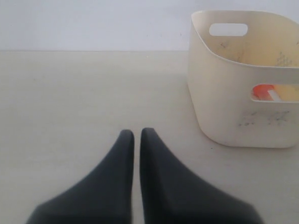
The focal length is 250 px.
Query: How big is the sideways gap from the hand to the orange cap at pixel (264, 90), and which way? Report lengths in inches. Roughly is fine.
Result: That's 9 in right.
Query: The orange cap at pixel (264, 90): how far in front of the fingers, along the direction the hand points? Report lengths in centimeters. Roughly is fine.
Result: 34 cm along the approach axis.
